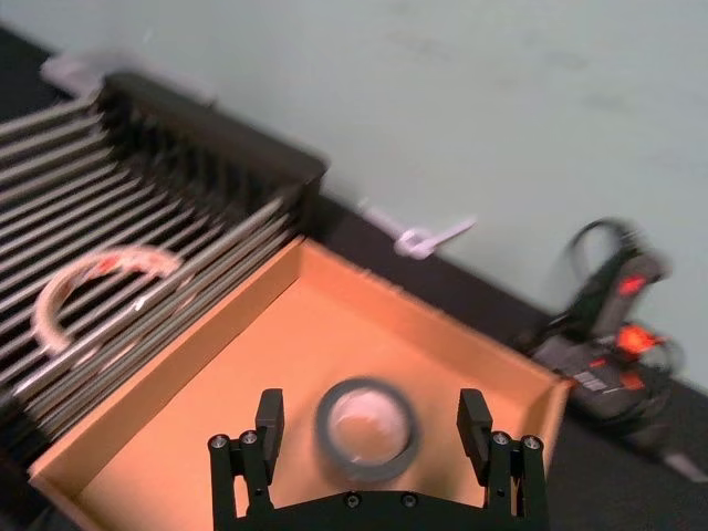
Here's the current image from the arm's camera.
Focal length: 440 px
The black box at pixel (211, 123) is more remote from the camera than point (603, 65) by 0.08 meters.
Measured point to point, the black box at pixel (211, 123) and the brown box at pixel (278, 354) are 0.18 meters apart.
A string stretched from the silver tape at pixel (367, 427) to point (412, 142) would measure 0.21 meters.
Taking depth into account, the white tape at pixel (101, 292) and the small white clip at pixel (426, 237) are 0.25 meters apart.
Along the camera's viewing axis, the small white clip at pixel (426, 237) is 0.37 meters out.
In this image, the depth of the white tape at pixel (101, 292) is roughly 0.30 meters.
The estimated depth of the brown box at pixel (278, 354) from the camera is 0.29 meters.
In camera coordinates, the silver tape at pixel (367, 427) has a depth of 0.26 meters.
